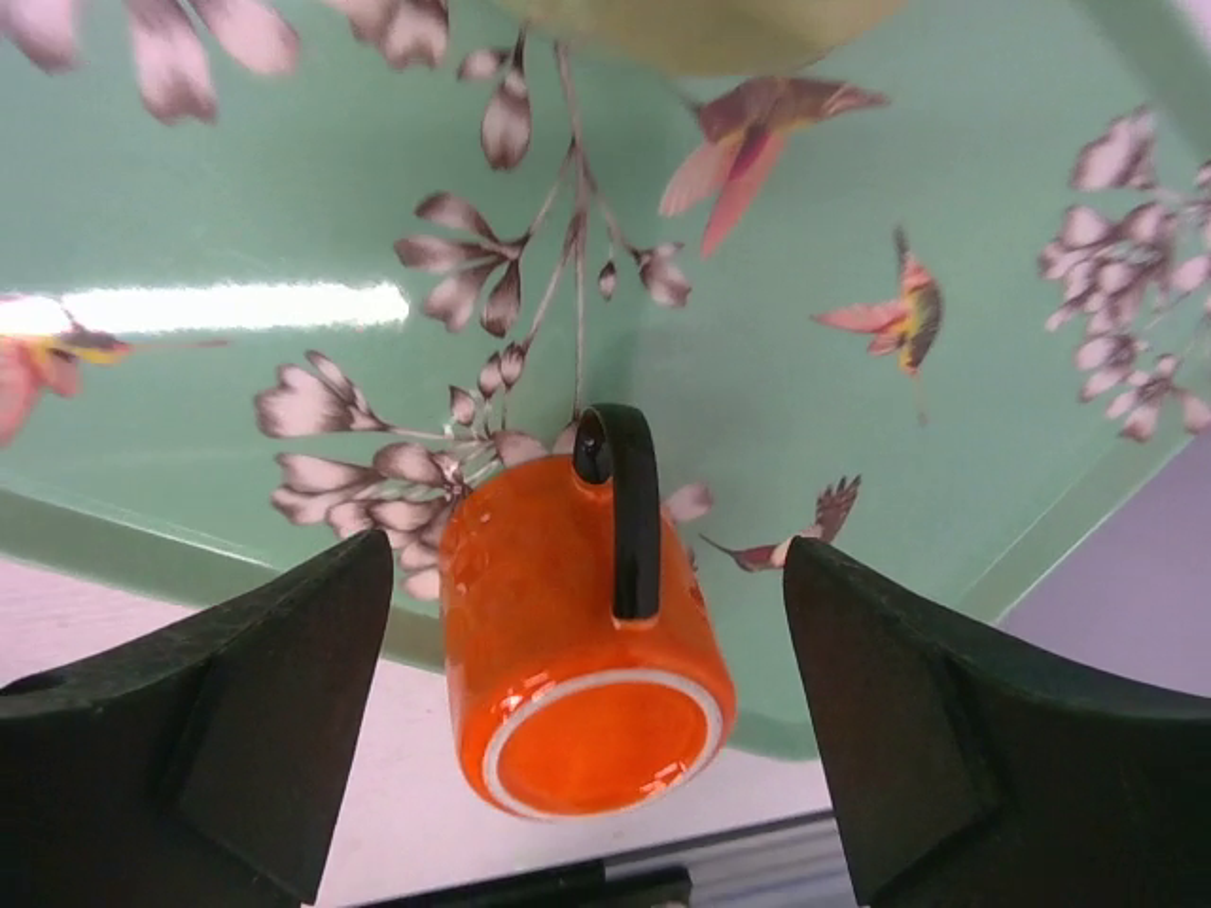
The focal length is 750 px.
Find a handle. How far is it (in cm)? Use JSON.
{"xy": [612, 449], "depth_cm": 19.6}
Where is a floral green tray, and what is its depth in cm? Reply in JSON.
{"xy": [901, 330], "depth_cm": 26.1}
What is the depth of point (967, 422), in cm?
29.2
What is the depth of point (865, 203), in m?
0.232
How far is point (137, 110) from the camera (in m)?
0.177
